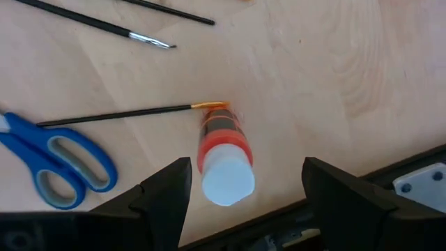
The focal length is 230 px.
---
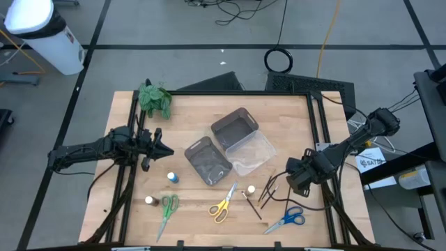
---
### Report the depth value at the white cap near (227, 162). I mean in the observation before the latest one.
10.9 centimeters

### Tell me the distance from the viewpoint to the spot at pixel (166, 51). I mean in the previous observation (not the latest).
18.3 centimeters

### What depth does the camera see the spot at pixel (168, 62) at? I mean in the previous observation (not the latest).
18.6 centimeters

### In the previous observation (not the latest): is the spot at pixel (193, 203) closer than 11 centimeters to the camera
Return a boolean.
false

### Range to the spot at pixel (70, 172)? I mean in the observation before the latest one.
20.5 centimeters

